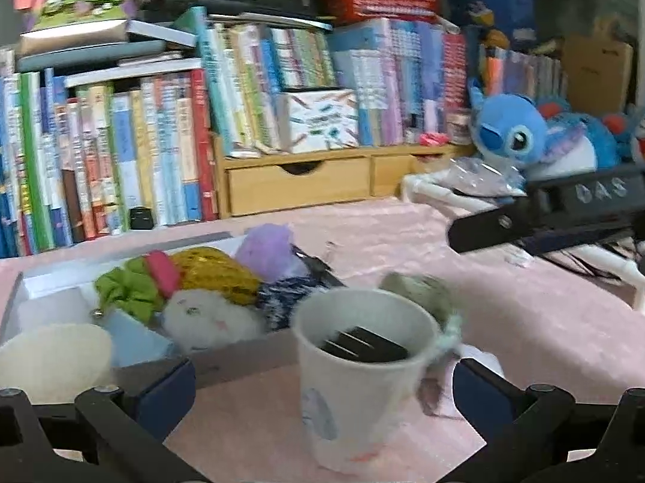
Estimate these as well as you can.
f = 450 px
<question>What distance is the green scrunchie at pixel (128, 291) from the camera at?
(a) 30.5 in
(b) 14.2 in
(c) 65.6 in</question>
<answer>b</answer>
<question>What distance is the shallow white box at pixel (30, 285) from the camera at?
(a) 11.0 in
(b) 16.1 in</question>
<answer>b</answer>
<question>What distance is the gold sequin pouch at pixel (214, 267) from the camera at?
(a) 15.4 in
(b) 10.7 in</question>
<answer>a</answer>
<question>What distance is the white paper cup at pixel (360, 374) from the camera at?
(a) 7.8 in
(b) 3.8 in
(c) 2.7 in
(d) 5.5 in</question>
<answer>a</answer>
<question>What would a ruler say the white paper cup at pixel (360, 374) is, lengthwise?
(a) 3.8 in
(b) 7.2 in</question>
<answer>a</answer>
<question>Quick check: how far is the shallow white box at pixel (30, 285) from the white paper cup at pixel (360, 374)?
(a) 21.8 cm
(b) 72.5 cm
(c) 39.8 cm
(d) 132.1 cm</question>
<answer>c</answer>
